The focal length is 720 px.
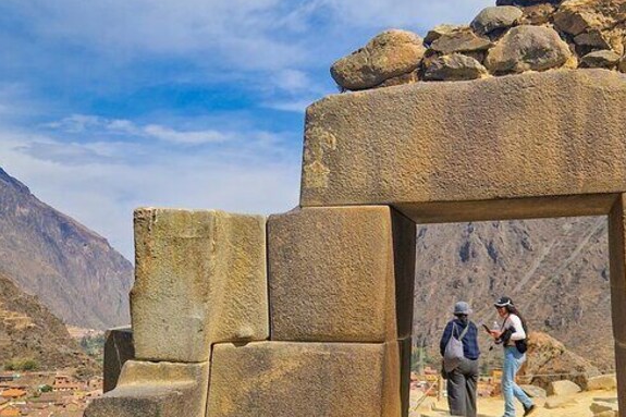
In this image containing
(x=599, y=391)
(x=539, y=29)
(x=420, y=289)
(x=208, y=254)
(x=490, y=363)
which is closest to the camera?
(x=208, y=254)

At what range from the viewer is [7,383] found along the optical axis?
51.8 m

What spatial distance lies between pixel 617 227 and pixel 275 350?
5.78ft

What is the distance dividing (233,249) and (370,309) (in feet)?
2.59

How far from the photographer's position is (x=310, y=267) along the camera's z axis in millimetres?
3629

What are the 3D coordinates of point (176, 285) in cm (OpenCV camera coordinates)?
(-69, 39, 361)

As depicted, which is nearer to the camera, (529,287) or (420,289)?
(529,287)

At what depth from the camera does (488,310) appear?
61190mm

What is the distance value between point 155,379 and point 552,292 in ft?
195

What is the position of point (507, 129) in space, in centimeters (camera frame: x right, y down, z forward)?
(91, -37, 341)

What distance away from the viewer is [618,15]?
4410 mm

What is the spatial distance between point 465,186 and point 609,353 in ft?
148

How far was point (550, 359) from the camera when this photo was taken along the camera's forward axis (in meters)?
14.9

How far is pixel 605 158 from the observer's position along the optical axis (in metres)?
3.30

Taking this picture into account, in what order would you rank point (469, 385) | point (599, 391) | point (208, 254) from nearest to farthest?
1. point (208, 254)
2. point (469, 385)
3. point (599, 391)

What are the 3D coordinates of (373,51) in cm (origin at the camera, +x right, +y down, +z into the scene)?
(37, -95, 440)

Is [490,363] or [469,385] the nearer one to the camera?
[469,385]

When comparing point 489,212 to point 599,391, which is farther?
point 599,391

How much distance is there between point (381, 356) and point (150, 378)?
1.17m

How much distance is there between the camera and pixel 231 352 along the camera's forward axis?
3.72 m

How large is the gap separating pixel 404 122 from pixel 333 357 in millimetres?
1208

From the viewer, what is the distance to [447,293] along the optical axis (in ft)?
234

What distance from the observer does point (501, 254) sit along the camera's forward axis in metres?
72.7
